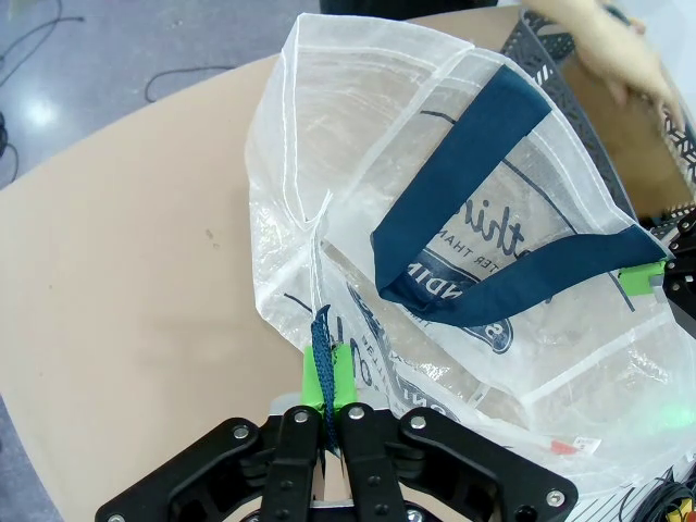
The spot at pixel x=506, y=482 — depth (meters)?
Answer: It's 0.075 meters away.
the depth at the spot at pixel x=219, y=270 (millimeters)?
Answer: Roughly 365 millimeters.
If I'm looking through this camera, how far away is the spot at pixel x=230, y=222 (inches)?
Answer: Close to 14.7 inches.
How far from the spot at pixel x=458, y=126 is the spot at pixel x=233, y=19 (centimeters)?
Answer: Best guess: 162.6 centimeters.
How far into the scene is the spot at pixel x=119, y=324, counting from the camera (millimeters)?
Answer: Estimated at 343 millimeters.
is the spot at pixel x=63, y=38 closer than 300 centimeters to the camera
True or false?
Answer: true
